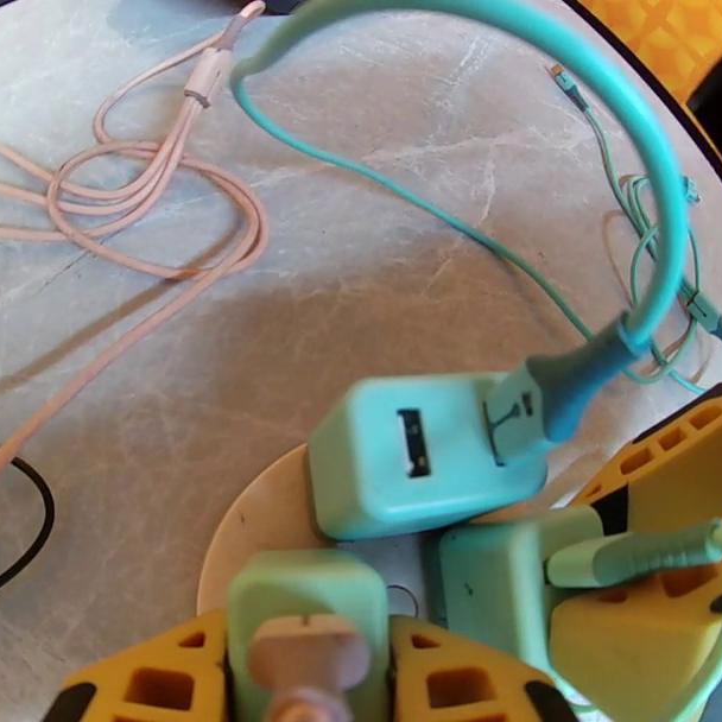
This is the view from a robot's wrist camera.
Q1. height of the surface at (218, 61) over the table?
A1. 3.8 cm

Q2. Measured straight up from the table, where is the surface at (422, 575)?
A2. 3.1 cm

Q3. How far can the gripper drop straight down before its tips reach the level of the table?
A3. 5.4 cm

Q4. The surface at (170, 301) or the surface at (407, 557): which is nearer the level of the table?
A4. the surface at (170, 301)

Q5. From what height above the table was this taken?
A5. 15.3 cm

